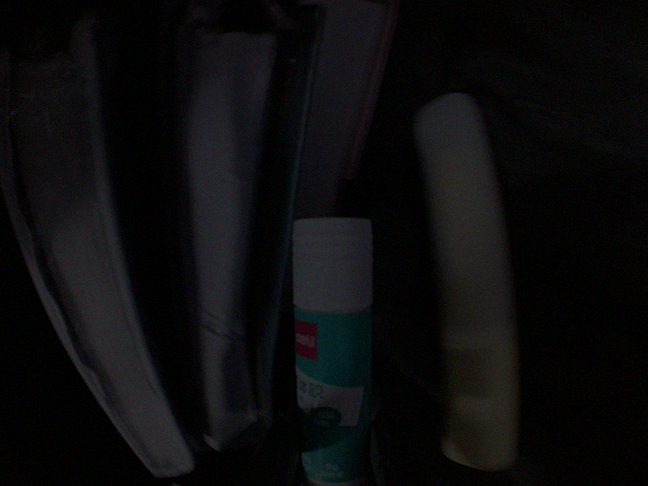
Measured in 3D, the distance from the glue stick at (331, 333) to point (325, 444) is 3.0 cm.
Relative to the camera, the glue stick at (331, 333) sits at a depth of 7.5 cm.
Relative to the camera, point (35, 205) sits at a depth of 6.8 cm.
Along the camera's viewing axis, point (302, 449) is 7.9 cm out.
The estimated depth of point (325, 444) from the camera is 7.5 cm.
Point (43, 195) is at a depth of 6.7 cm.
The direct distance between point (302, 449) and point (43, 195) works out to 9.5 cm.
